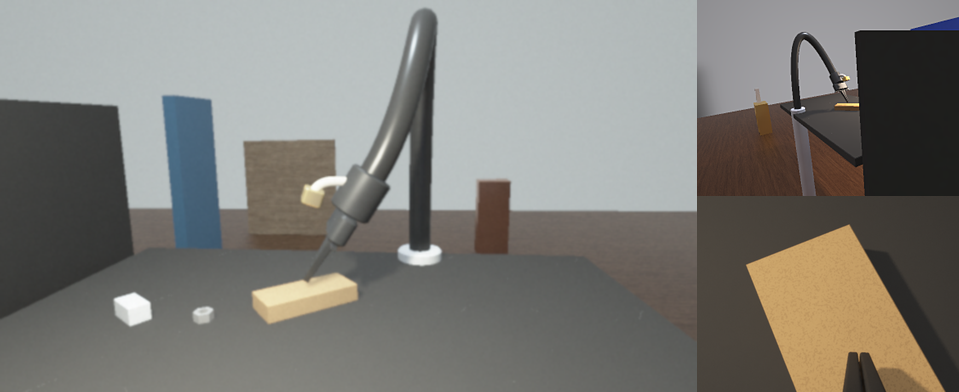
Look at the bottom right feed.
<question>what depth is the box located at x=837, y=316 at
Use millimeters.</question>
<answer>around 141 millimeters</answer>
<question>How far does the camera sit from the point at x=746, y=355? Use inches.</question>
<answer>around 6.4 inches</answer>
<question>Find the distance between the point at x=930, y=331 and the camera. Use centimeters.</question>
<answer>around 16.7 centimeters</answer>
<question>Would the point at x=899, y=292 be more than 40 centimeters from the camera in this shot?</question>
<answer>no</answer>
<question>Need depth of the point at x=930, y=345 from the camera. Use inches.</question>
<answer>around 6.4 inches</answer>
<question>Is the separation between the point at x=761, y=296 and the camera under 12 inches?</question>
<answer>yes</answer>
